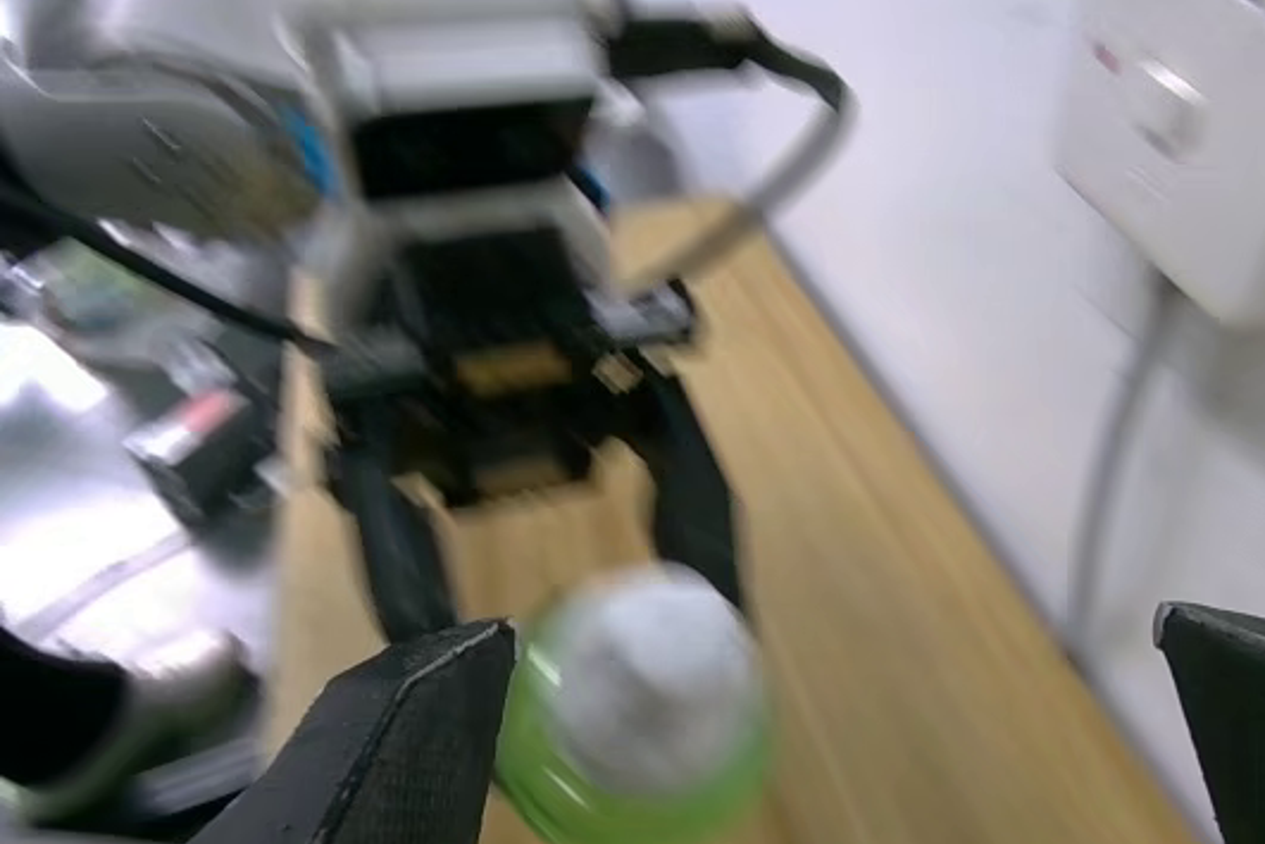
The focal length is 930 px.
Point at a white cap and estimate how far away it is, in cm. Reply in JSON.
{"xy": [653, 702], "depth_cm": 14.4}
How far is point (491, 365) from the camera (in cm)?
18.7
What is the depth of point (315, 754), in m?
0.070
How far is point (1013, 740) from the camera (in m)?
0.348
